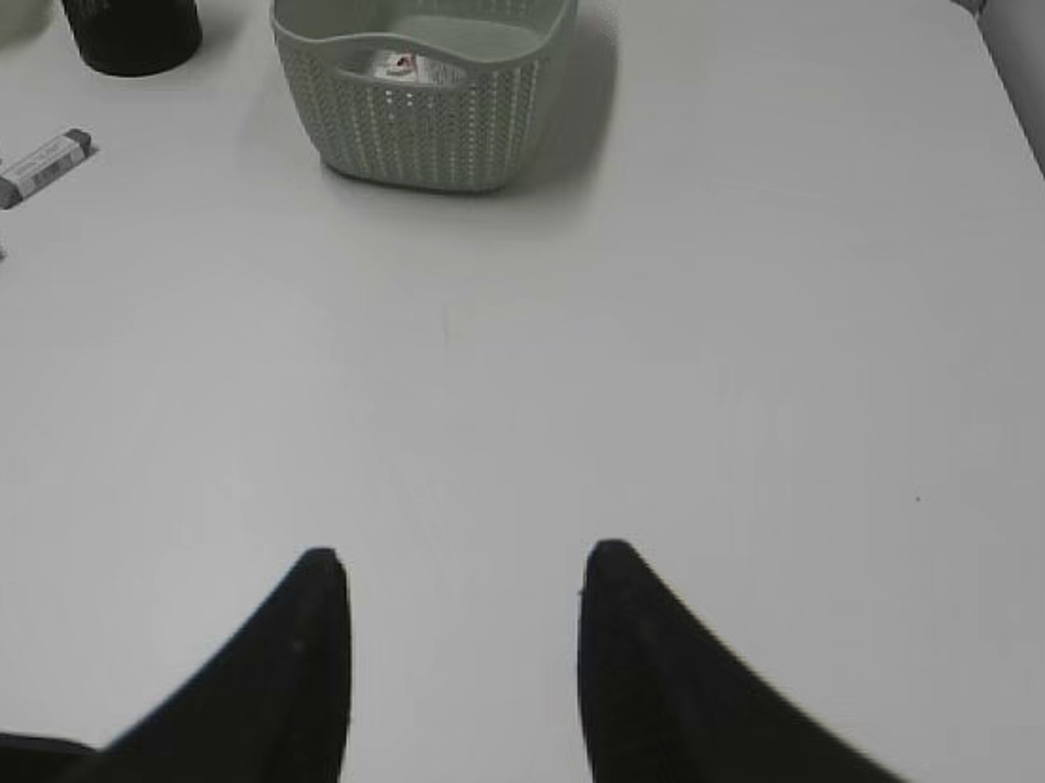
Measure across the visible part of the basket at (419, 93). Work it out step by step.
True size ≈ 13.5 cm
Edge pixels: (294, 96), (555, 96)
Apparent size = 555 − 294 = 261 px
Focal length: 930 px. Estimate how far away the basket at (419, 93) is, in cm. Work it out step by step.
Depth = focal length × true size / apparent size = 930 × 13.5 / 261 = 48.1 cm
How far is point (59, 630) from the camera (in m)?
0.358
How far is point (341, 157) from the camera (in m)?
0.503
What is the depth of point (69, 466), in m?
0.403
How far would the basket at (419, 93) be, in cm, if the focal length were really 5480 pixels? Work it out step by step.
Depth = focal length × true size / apparent size = 5480 × 13.5 / 261 = 283.4 cm
